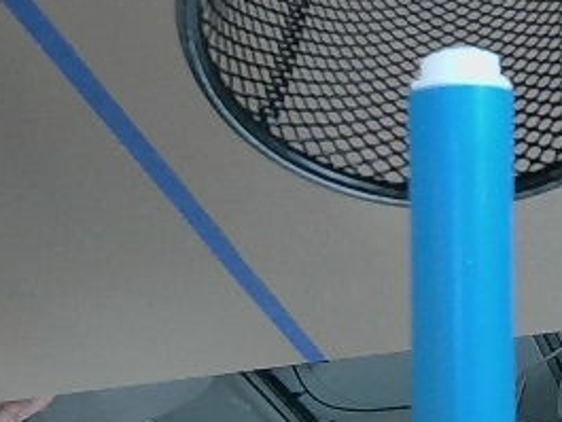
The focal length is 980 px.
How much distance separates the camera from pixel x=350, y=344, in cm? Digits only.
43.6
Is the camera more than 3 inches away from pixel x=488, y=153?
yes
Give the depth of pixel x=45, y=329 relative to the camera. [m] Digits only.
0.469
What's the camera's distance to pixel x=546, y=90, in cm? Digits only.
20.5
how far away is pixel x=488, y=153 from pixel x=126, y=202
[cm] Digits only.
28.1
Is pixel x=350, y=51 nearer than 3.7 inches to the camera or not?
no
